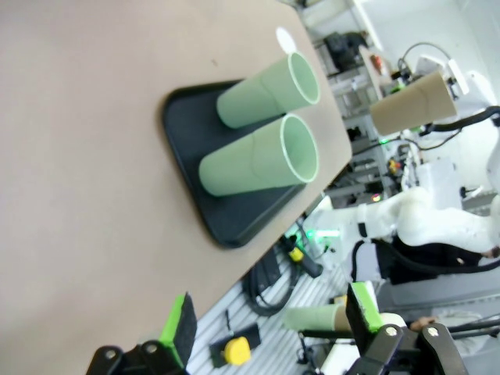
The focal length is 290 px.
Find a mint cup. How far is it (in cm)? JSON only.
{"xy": [285, 87], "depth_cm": 37.8}
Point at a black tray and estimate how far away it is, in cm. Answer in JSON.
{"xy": [235, 218], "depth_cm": 46.1}
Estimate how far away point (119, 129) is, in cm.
33.1
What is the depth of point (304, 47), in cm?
84.6
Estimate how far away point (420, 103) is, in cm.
41.0
